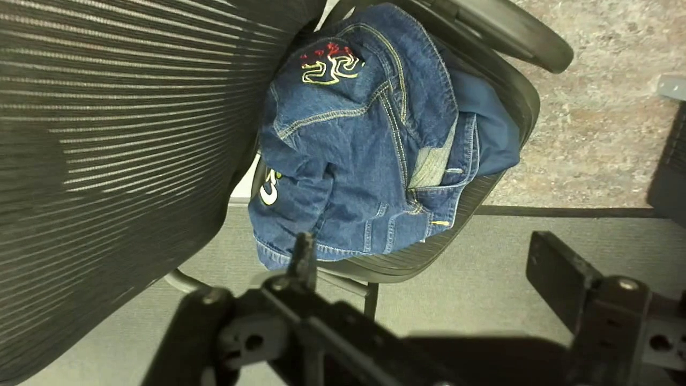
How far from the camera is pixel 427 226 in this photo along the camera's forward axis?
0.712 meters

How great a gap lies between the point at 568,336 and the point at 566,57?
1.428m

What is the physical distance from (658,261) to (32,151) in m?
1.639

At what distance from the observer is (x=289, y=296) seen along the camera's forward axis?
0.361 feet

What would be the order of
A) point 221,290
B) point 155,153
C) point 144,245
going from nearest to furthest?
point 221,290 → point 155,153 → point 144,245

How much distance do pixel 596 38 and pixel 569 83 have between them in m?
0.121

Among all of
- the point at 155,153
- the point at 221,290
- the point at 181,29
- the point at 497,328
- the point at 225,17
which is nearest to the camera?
the point at 221,290

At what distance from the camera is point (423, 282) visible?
1.444 m

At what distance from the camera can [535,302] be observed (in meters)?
1.476

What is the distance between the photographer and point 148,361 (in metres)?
1.657

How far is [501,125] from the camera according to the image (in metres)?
0.572

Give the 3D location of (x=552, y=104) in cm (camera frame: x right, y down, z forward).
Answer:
(57.4, -24.8, 108.3)

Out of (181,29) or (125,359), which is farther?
(125,359)

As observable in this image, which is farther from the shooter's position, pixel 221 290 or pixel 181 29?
pixel 181 29

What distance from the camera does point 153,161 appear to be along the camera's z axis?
0.435 m

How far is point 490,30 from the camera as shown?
1.467 ft

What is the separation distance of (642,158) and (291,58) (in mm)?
1104

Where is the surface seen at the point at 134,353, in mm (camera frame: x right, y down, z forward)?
(-872, 664, 1640)

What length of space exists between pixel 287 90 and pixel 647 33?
39.75 inches

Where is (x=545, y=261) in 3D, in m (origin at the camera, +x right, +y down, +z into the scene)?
(0.074, 0.025, 0.144)

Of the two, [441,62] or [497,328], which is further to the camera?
[497,328]

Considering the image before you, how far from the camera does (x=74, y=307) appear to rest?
1.423 ft

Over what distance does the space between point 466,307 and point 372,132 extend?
1.198 m
